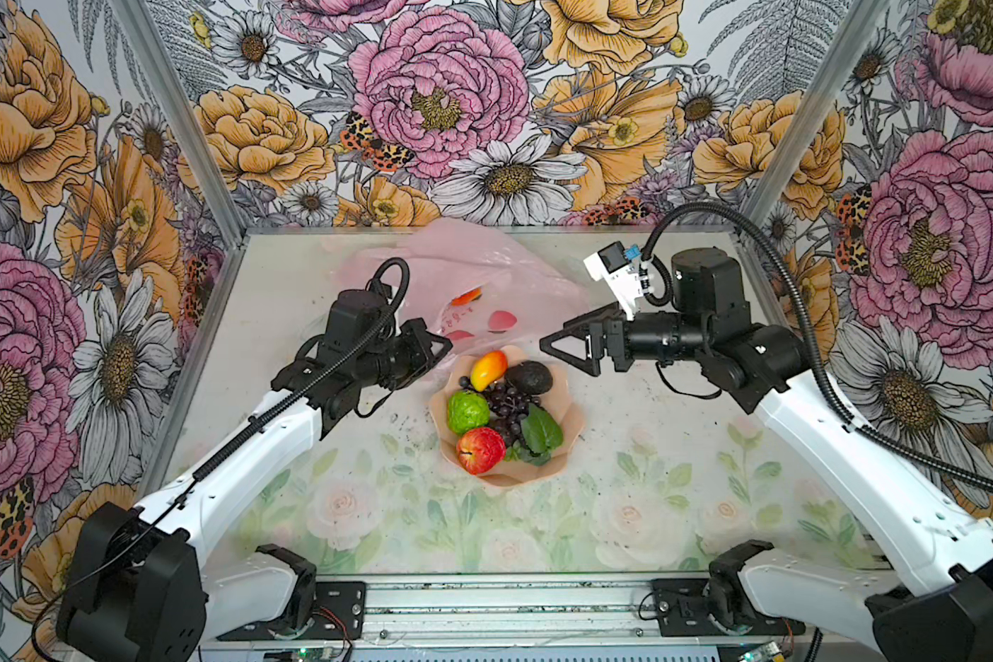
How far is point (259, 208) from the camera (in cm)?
124.7
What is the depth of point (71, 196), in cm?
76.6
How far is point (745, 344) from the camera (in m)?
0.526
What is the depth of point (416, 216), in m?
1.266
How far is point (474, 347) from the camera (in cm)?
98.0
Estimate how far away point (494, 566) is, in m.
0.791
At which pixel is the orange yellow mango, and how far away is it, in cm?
(489, 368), 92.0 cm
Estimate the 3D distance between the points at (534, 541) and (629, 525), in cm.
15.0
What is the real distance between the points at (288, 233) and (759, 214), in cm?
110.0
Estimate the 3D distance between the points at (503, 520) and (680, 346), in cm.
42.0
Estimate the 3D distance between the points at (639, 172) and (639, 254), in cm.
59.7
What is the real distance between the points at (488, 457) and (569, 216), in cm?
66.4
